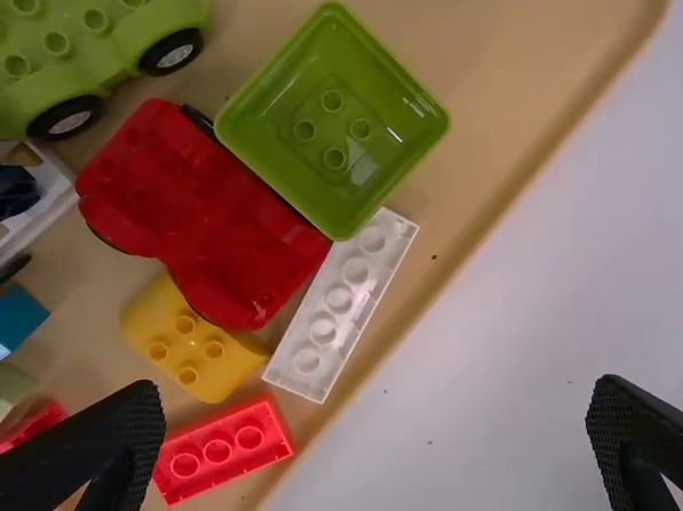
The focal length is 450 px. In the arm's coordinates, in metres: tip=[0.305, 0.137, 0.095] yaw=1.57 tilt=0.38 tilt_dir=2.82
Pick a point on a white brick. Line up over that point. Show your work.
White brick: at (340, 305)
Where the gripper would land: (347, 292)
Offset right in the image ~ -0.003 m
Offset up in the image ~ -0.006 m
Image right, in the arm's axes = (cos(yaw), sin(yaw)) = (cos(1.57), sin(1.57)) = (0.001, 1.000)
Image up, in the arm's axes = (-sin(yaw), cos(yaw)) = (-1.000, 0.001)
Move = offset right * image right + offset up * image up = -0.003 * (0.001, 1.000) + (-0.006) * (-1.000, 0.001) = (0.006, -0.003) m
New position = tip + move = (0.305, 0.137) + (0.006, -0.003) = (0.311, 0.134) m
Length of the move = sqrt(0.006**2 + (-0.003)**2) = 0.007 m
Lined up before moving (within 0.02 m)? 0.007 < 0.02, so yes
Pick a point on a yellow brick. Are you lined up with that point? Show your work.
Yellow brick: at (189, 344)
Where the gripper would land: (347, 292)
Offset right in the image ~ -0.069 m
Offset up in the image ~ -0.019 m
Image right, in the arm's axes = (cos(yaw), sin(yaw)) = (cos(1.57), sin(1.57)) = (0.001, 1.000)
Image up, in the arm's axes = (-sin(yaw), cos(yaw)) = (-1.000, 0.001)
Move = offset right * image right + offset up * image up = -0.069 * (0.001, 1.000) + (-0.019) * (-1.000, 0.001) = (0.019, -0.069) m
New position = tip + move = (0.305, 0.137) + (0.019, -0.069) = (0.324, 0.068) m
Length of the move = sqrt(0.019**2 + (-0.069)**2) = 0.072 m
Lined up (within 0.02 m)? 0.072 >= 0.02, so no
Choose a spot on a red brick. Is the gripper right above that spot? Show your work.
Red brick: at (224, 449)
Where the gripper would land: (347, 292)
Offset right in the image ~ -0.060 m
Offset up in the image ~ -0.076 m
Image right, in the arm's axes = (cos(yaw), sin(yaw)) = (cos(1.57), sin(1.57)) = (0.001, 1.000)
Image up, in the arm's axes = (-sin(yaw), cos(yaw)) = (-1.000, 0.001)
Move = offset right * image right + offset up * image up = -0.060 * (0.001, 1.000) + (-0.076) * (-1.000, 0.001) = (0.076, -0.060) m
New position = tip + move = (0.305, 0.137) + (0.076, -0.060) = (0.381, 0.077) m
Length of the move = sqrt(0.076**2 + (-0.060)**2) = 0.097 m
Lined up (within 0.02 m)? 0.097 >= 0.02, so no
